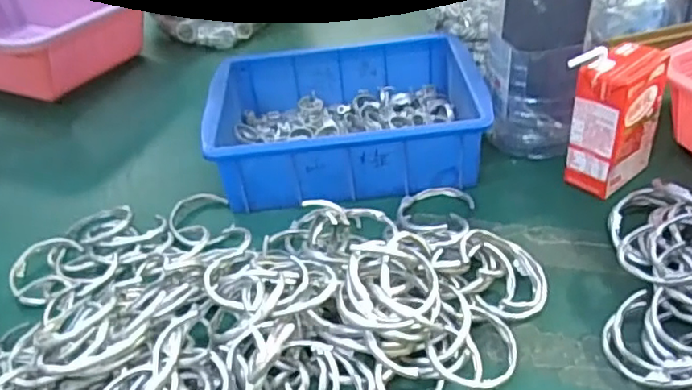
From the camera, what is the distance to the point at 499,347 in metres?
0.41

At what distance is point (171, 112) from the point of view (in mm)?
692

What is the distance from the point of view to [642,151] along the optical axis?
514 millimetres

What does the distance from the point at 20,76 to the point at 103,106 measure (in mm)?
92

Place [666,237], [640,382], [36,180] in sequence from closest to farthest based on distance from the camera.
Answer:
[640,382], [666,237], [36,180]

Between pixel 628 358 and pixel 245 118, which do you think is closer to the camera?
pixel 628 358

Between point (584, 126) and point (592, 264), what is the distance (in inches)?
4.42

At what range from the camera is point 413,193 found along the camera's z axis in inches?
20.98

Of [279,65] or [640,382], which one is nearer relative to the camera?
[640,382]

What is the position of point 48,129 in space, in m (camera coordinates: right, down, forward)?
(-0.339, -0.075, 0.700)

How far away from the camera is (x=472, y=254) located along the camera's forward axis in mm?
450

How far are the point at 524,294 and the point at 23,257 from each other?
1.317 feet

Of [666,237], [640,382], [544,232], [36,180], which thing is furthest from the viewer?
[36,180]

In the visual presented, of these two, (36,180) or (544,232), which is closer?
(544,232)

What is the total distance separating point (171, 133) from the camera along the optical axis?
65.6 centimetres

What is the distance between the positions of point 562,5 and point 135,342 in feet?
1.39

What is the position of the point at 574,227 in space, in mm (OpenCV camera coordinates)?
(181, 26, 485)

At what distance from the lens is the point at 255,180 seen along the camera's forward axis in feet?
1.70

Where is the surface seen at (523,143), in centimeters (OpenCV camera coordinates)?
(16.4, -4.8, 56.7)

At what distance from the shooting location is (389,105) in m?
0.61

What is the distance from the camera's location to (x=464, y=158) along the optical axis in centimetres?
51.4

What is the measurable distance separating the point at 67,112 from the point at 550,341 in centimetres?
60.1

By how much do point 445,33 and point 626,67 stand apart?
0.20 metres
